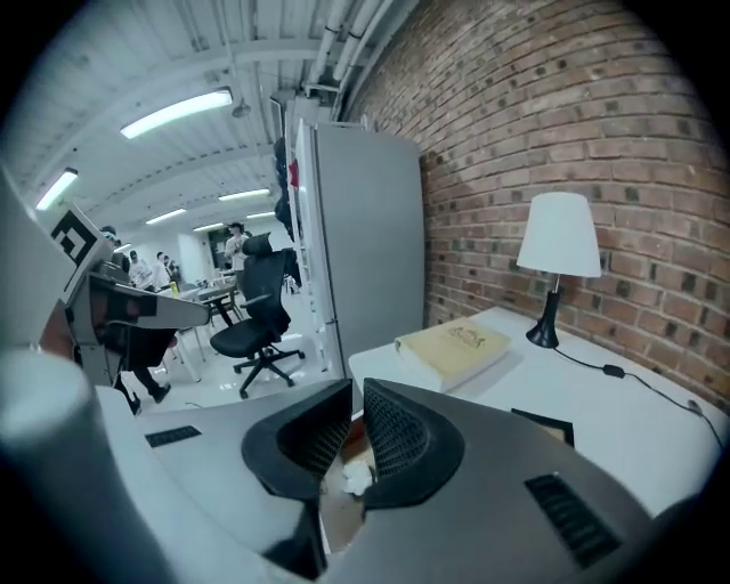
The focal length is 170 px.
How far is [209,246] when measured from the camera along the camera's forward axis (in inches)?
150.08

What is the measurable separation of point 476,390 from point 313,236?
0.671 meters

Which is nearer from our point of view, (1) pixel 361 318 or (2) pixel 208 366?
(1) pixel 361 318

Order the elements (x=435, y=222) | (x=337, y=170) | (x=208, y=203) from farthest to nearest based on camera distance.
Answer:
1. (x=208, y=203)
2. (x=435, y=222)
3. (x=337, y=170)

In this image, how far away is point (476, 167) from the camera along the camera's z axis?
0.519m

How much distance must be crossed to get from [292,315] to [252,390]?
1.490 meters

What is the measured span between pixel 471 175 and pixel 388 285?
602mm

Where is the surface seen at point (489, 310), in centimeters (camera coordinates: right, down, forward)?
(47.6, 6.8, 55.3)

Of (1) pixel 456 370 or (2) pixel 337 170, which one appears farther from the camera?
(2) pixel 337 170

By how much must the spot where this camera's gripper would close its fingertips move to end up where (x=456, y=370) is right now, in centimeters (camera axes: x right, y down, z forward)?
(17.5, 8.4, 16.1)

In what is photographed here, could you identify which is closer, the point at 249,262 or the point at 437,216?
the point at 437,216

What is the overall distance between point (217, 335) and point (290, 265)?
81.1cm

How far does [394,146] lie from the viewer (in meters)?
0.645

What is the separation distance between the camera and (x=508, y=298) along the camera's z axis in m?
0.532

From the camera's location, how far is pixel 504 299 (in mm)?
546

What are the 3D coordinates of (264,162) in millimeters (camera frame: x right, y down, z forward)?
(-1881, -2524, 2647)

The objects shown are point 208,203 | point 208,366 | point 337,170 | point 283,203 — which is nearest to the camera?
point 337,170

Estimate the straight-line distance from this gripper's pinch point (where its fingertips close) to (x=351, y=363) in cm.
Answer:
30.6

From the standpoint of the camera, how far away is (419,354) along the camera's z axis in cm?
32.6

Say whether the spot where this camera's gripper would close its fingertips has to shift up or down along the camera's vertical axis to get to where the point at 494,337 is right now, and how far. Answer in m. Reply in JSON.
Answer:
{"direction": "down", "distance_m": 0.048}

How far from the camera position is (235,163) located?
7.823 feet

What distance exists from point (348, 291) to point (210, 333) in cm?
261.7

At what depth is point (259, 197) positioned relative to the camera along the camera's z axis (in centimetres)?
372.8

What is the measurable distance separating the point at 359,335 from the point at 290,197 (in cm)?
96.8

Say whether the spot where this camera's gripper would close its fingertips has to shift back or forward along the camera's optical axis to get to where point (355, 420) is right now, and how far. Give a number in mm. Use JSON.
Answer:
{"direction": "forward", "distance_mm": 290}

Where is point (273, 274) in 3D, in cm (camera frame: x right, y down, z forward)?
(-69.6, -14.3, 128.8)

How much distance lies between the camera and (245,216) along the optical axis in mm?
3807
